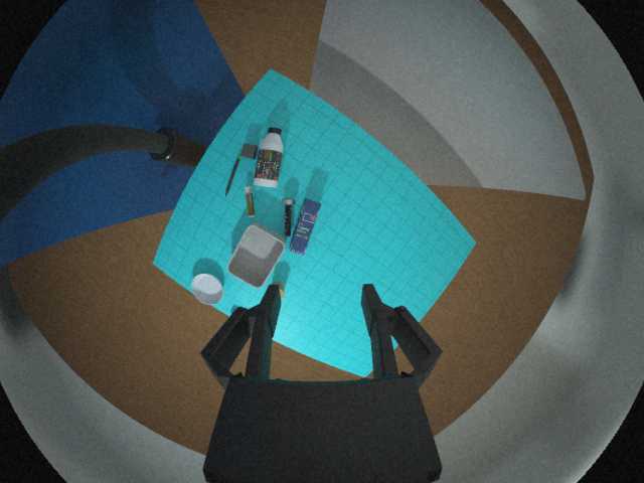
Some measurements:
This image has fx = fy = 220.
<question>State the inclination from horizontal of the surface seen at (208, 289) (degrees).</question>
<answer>0°</answer>
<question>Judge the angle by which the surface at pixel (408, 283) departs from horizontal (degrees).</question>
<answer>0°</answer>
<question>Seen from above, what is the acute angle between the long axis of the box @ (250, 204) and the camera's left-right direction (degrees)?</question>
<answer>84°</answer>
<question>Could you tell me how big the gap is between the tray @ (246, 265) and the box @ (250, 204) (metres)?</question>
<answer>0.015 m</answer>
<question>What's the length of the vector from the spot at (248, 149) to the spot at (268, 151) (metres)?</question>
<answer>0.054 m</answer>
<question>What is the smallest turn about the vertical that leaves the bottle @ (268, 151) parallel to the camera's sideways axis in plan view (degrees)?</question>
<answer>80°</answer>
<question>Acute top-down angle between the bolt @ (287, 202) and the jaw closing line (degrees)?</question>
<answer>87°</answer>
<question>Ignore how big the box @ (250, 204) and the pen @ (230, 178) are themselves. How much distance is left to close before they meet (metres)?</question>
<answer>0.036 m</answer>
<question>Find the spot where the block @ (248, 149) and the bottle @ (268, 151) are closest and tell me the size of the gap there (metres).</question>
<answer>0.007 m</answer>
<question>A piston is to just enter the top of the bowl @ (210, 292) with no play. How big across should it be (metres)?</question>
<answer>0.087 m</answer>
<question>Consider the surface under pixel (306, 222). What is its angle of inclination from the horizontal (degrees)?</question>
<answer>0°</answer>
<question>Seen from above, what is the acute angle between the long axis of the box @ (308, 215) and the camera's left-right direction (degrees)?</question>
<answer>71°</answer>
